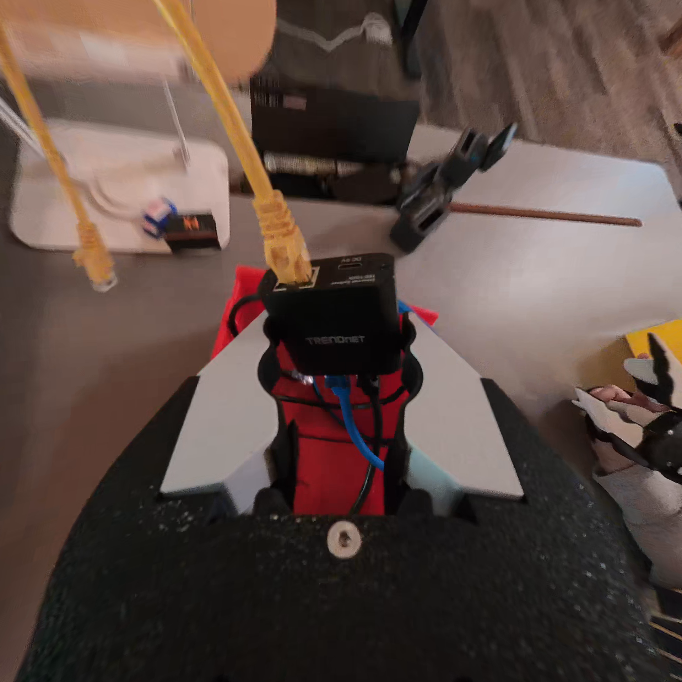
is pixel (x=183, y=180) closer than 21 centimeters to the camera no
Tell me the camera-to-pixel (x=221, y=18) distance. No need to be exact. 22 centimeters
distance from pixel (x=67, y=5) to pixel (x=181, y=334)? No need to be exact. 26 centimeters
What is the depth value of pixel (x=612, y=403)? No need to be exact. 40 centimeters
